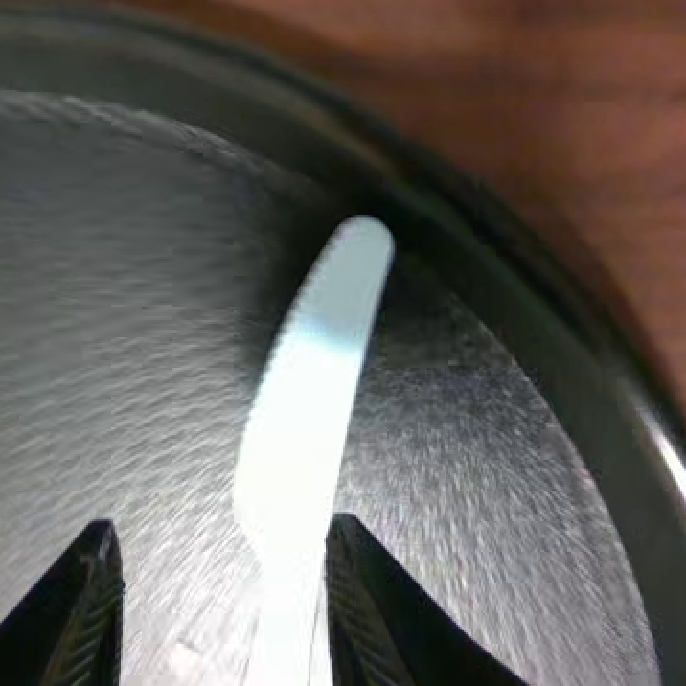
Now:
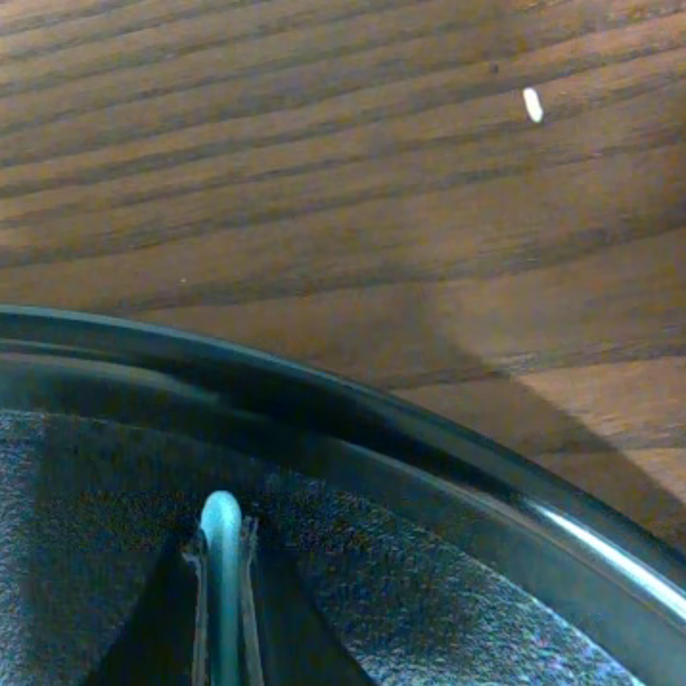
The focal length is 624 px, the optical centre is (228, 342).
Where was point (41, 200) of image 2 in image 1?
out of view
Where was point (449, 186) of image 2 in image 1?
out of view
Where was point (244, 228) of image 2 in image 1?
out of view
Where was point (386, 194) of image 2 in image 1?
out of view
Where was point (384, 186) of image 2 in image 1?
out of view
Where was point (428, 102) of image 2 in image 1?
out of view
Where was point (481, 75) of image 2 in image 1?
out of view
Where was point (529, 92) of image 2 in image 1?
out of view
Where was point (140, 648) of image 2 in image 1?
on the gripper
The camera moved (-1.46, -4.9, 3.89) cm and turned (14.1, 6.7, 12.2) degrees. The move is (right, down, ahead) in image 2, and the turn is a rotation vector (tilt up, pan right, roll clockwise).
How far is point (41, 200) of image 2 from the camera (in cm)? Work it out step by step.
Same point in image 1: out of view, so can't triangulate
Estimated depth ~ 11.7 cm
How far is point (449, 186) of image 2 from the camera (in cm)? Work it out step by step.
Same point in image 1: out of view, so can't triangulate
Estimated depth ~ 11.2 cm
